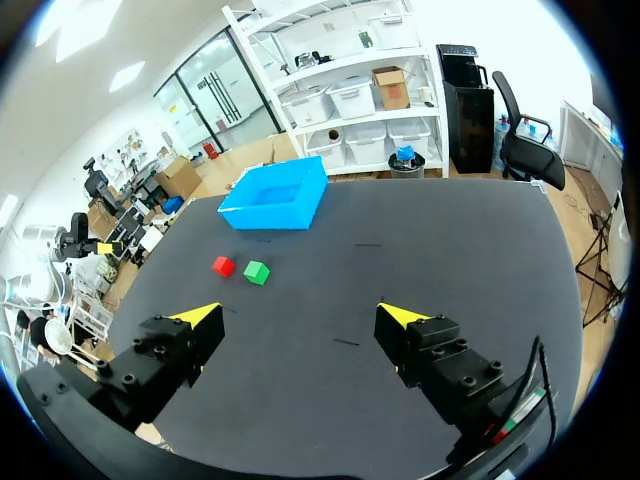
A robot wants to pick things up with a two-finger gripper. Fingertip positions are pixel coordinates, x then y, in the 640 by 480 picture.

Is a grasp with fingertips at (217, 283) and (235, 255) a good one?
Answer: Yes

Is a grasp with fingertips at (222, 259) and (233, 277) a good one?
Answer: Yes

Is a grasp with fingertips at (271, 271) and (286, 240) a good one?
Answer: No

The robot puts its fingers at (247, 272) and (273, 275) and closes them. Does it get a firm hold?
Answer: Yes

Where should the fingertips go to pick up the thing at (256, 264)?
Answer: [[253, 293], [268, 259]]

